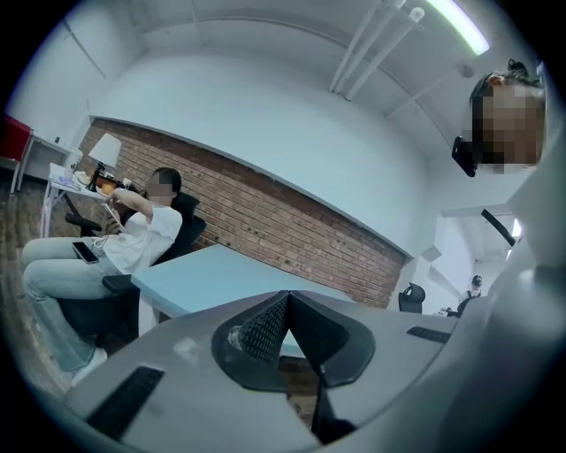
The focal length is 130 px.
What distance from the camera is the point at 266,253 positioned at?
110.2cm

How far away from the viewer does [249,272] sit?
733 mm

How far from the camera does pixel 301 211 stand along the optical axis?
1.168m

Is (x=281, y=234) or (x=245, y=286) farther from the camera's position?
(x=281, y=234)

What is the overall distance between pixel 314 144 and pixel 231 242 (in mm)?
1112

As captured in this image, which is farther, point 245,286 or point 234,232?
point 234,232

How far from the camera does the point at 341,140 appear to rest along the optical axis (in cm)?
111.7

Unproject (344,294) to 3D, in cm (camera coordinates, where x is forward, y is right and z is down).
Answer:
(113.4, 56.2, 65.0)

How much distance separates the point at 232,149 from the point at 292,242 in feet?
3.017

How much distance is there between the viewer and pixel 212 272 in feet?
1.688

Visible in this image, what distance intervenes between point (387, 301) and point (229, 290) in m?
1.940

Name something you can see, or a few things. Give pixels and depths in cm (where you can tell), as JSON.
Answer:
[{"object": "seated person", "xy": [133, 234]}, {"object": "brick wall", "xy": [292, 221], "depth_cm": 115.0}]

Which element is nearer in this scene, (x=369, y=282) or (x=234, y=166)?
(x=234, y=166)

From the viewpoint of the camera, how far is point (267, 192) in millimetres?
1117

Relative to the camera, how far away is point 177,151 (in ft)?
3.157

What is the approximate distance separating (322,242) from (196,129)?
1.524m

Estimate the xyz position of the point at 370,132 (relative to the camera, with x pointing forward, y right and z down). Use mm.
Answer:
(1195, 971, -1082)

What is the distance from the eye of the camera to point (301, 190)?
1.065 meters
